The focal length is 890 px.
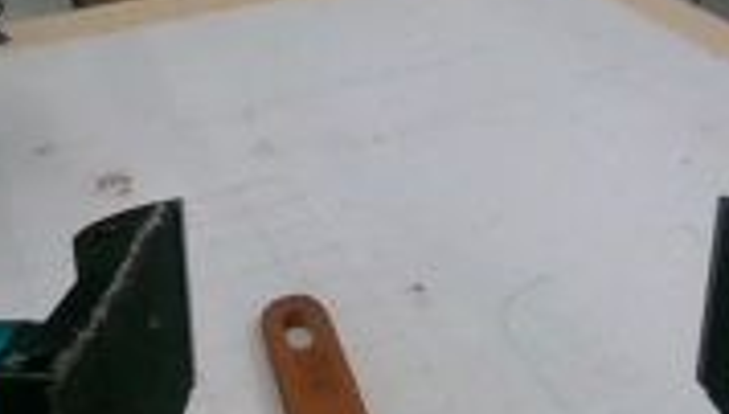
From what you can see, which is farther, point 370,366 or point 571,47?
point 571,47

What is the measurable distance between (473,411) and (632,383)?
56 millimetres

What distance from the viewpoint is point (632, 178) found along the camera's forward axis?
15.87 inches

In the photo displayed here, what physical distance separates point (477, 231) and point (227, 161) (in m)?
0.128

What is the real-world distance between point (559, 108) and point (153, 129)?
207 mm

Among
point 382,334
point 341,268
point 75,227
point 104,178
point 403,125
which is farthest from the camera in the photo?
point 403,125

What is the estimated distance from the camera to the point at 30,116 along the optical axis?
18.37 inches

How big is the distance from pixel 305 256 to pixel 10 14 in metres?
1.886

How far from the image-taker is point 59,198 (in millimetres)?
400

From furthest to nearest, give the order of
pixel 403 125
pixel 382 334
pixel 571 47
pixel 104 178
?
1. pixel 571 47
2. pixel 403 125
3. pixel 104 178
4. pixel 382 334

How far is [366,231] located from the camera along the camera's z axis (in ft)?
1.221

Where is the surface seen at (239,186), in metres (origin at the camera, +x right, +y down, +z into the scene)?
(-0.057, -0.009, 0.405)

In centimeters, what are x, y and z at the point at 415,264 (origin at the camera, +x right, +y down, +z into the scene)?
(2.0, 2.3, 35.4)

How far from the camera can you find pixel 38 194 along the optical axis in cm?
40.3

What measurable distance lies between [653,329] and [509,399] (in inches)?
2.53

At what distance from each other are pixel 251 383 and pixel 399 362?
0.051 metres

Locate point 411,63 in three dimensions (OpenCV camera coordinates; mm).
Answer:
(26, -81, 507)

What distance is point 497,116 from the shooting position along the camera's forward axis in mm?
452

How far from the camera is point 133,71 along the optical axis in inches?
20.11

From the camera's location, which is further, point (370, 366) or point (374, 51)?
point (374, 51)

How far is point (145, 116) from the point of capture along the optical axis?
18.22 inches

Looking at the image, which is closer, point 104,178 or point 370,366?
point 370,366

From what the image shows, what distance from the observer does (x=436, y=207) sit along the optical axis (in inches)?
15.21
